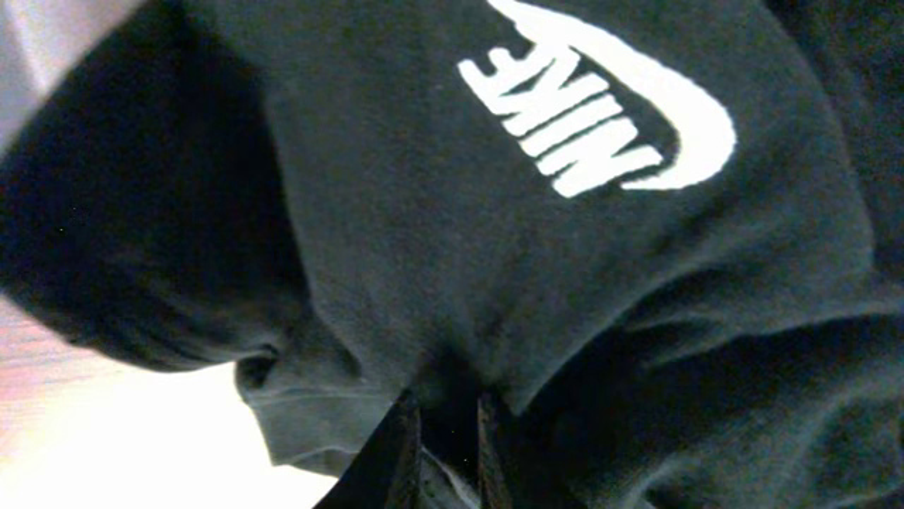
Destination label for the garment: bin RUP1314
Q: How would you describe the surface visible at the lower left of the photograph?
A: A pale, brightly lit surface
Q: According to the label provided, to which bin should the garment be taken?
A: Bin RUP1314
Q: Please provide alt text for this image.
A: A close-up of a crumpled dark garment bearing a white Nike logo, lying on a pale surface.
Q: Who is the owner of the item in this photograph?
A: The photo cannot show that.
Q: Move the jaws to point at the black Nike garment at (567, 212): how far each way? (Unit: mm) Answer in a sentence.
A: Aiming the tool tip at the black Nike garment at (567, 212) without moving forward requires 25 mm to the right and 37 mm up.
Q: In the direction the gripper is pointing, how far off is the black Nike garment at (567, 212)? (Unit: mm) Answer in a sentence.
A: Looking down the gripper's axis, the fingertips are behind the black Nike garment at (567, 212) by 23 mm.
